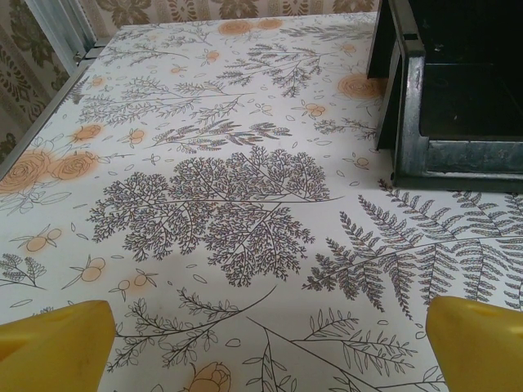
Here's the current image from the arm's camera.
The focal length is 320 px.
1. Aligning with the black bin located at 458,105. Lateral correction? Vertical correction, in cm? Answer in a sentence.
Centering the claw on the black bin located at 458,105 means moving it 14.8cm to the right and 2.8cm up.
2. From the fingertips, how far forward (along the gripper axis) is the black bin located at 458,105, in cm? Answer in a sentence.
In the pointing direction, the distance still to close between the jaws and the black bin located at 458,105 is 18.2cm.
